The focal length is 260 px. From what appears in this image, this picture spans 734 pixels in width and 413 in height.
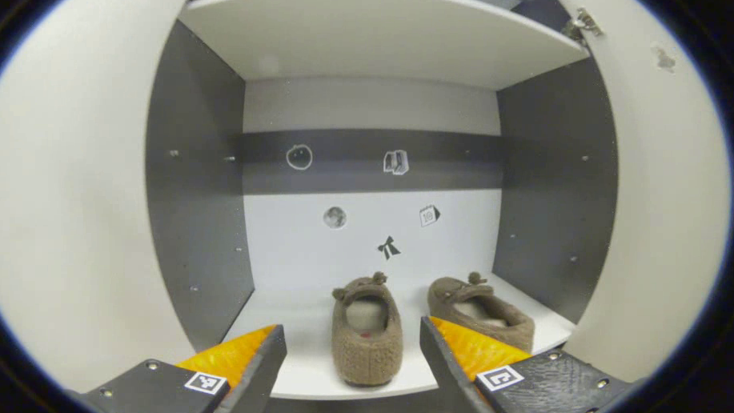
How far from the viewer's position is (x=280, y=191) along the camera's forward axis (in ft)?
1.388

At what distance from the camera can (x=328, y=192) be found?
43.2 centimetres

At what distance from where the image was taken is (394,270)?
450mm

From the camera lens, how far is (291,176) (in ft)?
1.384

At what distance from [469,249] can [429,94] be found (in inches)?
13.42

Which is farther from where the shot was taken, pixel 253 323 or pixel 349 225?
pixel 349 225

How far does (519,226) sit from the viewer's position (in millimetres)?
418

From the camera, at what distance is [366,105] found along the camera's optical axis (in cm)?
42.1

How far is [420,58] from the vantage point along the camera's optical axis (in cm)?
32.4

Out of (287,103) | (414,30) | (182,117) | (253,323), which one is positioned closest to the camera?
(182,117)

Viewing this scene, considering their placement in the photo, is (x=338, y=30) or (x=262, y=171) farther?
(x=262, y=171)

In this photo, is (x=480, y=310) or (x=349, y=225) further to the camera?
(x=349, y=225)

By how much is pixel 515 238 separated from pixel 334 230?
1.123 ft

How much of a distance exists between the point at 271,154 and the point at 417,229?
29.6cm

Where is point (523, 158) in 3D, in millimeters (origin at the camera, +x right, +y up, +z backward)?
(289, 97, -400)

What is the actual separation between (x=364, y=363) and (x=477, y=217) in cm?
36.1

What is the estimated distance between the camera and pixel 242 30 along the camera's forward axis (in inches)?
8.54

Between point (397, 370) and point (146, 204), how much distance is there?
0.294 metres

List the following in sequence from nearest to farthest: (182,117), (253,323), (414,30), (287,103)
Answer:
(182,117), (414,30), (253,323), (287,103)

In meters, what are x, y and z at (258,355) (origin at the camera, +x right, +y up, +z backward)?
(-0.051, -0.084, -0.098)

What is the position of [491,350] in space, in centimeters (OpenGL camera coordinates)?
(6.3, -7.9, -9.5)

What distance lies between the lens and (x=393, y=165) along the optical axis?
1.426ft

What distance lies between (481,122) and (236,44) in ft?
1.459
